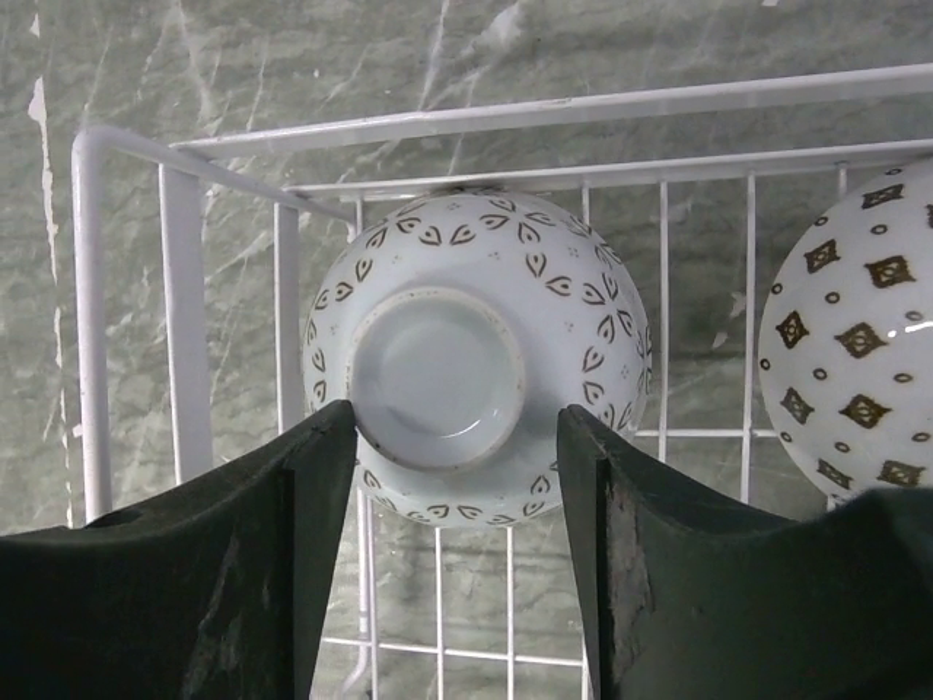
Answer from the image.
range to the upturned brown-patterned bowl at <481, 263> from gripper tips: 0.039 meters
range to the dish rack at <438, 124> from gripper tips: 0.071 meters
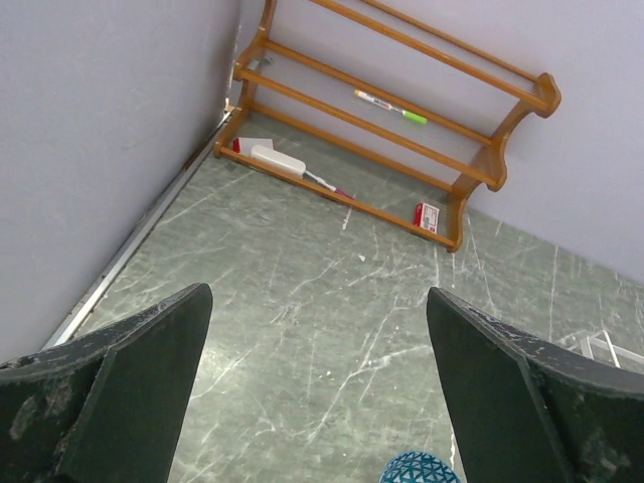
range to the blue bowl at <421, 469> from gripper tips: 0.405 meters
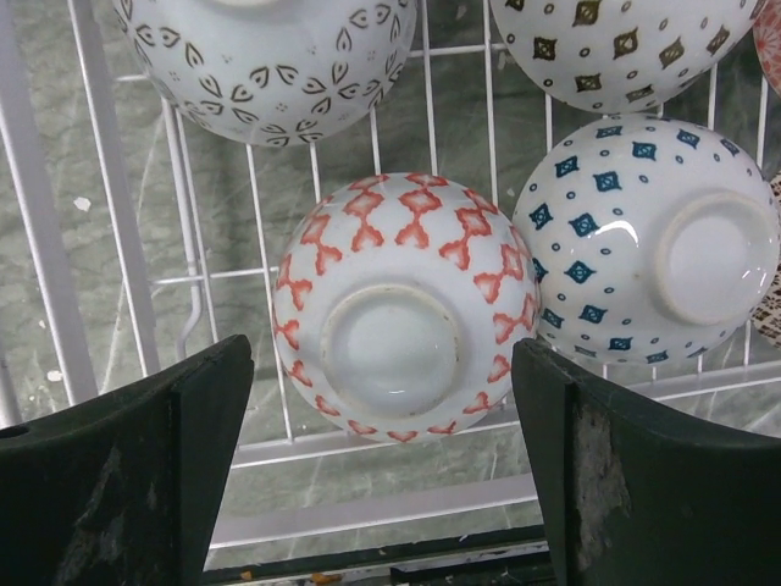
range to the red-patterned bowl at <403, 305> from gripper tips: 0.016 meters
